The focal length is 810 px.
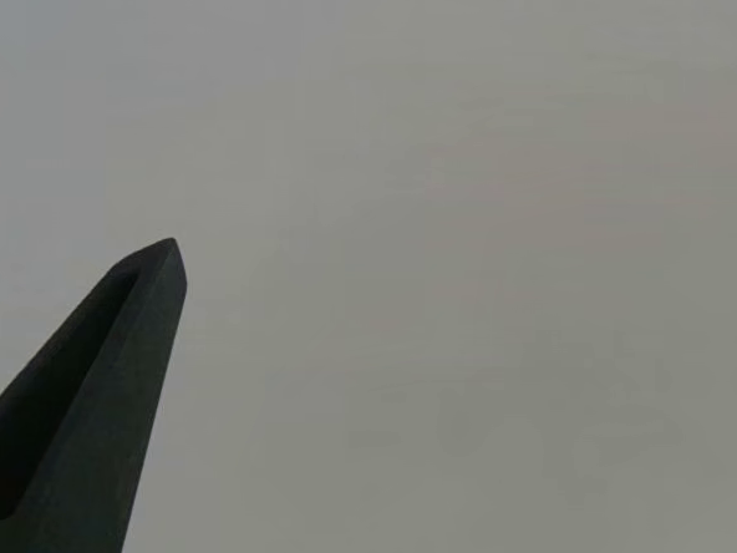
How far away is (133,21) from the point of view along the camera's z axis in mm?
461

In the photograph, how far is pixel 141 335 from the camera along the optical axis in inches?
4.31

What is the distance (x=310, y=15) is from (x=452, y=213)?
0.674 feet

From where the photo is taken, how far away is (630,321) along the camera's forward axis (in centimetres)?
26.4

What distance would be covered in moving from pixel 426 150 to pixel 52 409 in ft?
0.889

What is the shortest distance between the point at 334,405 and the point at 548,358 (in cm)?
7.0

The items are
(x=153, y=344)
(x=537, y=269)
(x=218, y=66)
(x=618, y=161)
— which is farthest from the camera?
(x=218, y=66)

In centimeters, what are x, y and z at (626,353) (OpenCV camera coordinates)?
(8.4, 2.5, 25.3)

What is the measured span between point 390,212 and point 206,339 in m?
0.092

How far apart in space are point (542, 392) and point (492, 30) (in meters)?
0.268

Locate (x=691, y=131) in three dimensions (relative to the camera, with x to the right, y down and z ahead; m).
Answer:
(0.149, -0.067, 0.359)

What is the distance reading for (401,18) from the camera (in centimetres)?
46.3

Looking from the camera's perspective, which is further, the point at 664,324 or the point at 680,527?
the point at 664,324

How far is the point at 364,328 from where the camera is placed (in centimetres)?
26.6

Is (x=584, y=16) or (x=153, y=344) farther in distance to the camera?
(x=584, y=16)

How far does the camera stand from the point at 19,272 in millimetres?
294

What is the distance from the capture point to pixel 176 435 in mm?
237

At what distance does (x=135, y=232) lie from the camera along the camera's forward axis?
31.1 cm

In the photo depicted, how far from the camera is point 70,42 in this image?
43.9cm

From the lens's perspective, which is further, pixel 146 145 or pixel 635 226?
pixel 146 145

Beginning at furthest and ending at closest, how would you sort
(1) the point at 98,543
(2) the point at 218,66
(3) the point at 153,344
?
(2) the point at 218,66 > (3) the point at 153,344 > (1) the point at 98,543

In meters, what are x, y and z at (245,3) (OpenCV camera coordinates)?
(-0.070, -0.159, 0.481)

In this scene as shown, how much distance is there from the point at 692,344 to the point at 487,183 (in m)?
0.110
